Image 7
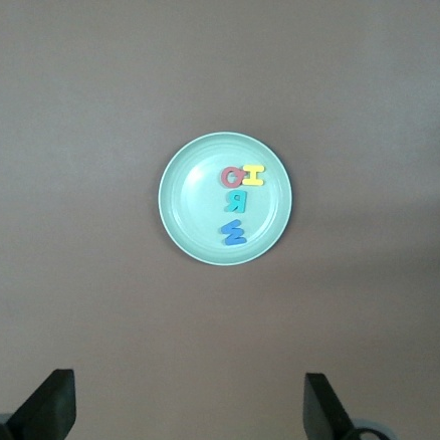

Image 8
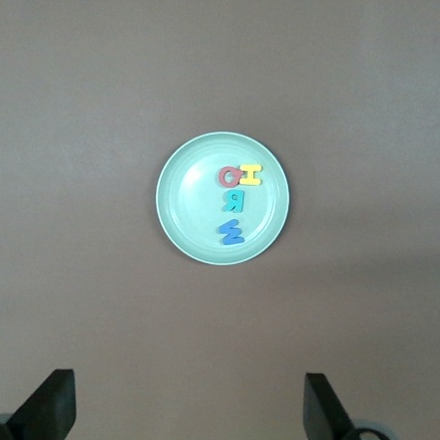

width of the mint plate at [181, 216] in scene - 0.201 metres.
